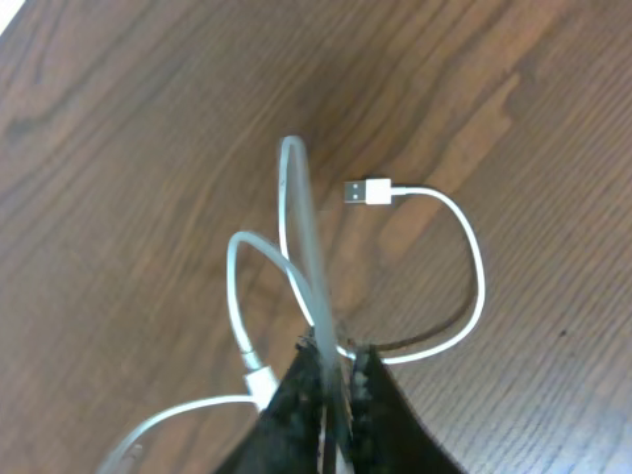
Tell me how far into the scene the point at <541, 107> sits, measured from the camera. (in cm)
21.7 cm.
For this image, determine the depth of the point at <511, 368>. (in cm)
20.8 cm.
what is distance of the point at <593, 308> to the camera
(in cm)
20.0 cm.
